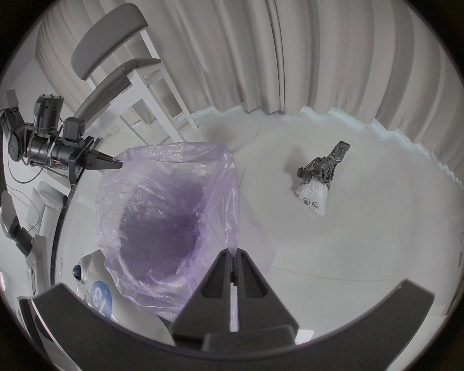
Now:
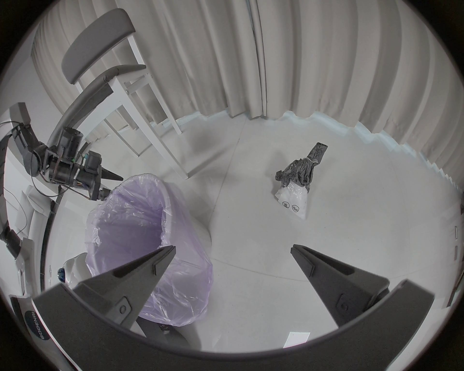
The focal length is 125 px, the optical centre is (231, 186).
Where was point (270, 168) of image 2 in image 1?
[289, 165]
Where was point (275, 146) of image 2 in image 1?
[293, 142]
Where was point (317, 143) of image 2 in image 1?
[340, 142]
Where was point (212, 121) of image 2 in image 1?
[227, 116]
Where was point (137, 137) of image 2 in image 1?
[151, 132]
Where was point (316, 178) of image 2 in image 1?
[336, 175]
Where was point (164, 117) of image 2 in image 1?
[179, 111]
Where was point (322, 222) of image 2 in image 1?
[341, 220]
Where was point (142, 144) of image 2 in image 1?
[156, 138]
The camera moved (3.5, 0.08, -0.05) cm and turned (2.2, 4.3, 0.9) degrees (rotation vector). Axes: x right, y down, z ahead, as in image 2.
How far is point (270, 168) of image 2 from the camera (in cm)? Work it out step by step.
Match in image 1: (289, 165)
Lens distortion: small
With the camera's turn undone = (289, 165) rotated by (-2.2, -4.3, -0.9) degrees = (277, 170)
Shift in x = 277 − 270 = 7 px, too small to triangulate
Estimated depth ≈ 45.2 cm
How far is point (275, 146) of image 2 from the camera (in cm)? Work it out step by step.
Match in image 1: (293, 142)
Lens distortion: too large to triangulate
Estimated depth ≈ 50.4 cm
